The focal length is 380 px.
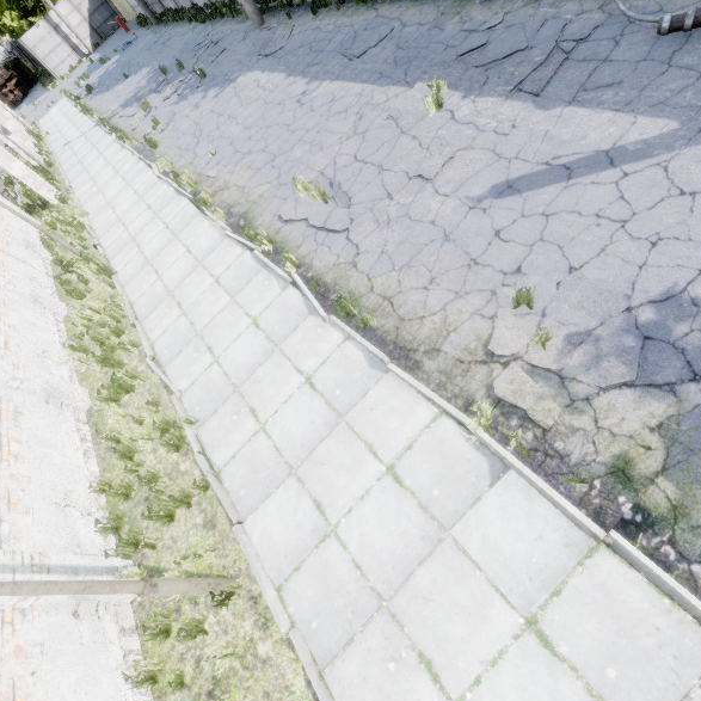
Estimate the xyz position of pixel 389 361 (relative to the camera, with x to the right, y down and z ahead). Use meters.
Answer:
(0.56, 0.16, 5.38)

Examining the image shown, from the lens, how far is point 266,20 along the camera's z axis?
16422 mm

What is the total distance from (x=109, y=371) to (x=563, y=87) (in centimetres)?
1060

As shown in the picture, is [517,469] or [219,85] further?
[219,85]

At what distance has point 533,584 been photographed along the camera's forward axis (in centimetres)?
353

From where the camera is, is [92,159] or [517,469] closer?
[517,469]

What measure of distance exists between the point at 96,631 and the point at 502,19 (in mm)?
12886

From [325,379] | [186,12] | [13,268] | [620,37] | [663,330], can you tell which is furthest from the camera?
[186,12]

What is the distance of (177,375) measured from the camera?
24.7 feet

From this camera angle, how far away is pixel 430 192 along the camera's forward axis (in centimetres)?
680

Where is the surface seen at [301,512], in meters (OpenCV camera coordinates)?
(-0.63, 2.11, 4.94)

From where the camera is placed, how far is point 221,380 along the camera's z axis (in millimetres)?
6883

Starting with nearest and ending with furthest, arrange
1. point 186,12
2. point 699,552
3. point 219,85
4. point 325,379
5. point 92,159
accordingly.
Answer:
point 699,552
point 325,379
point 219,85
point 92,159
point 186,12

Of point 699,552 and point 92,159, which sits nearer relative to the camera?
point 699,552

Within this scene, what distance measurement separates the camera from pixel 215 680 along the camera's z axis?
4.43m

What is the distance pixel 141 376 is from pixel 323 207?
511cm

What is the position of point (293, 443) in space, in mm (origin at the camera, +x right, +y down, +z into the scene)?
(-830, 1356, 5540)

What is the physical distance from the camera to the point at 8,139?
18.6 meters

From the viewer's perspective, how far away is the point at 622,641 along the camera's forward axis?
10.2ft

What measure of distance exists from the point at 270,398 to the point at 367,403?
1757mm

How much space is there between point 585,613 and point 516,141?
667 centimetres

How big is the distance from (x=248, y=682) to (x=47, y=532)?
3.53 meters

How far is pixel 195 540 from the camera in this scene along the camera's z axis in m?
5.49
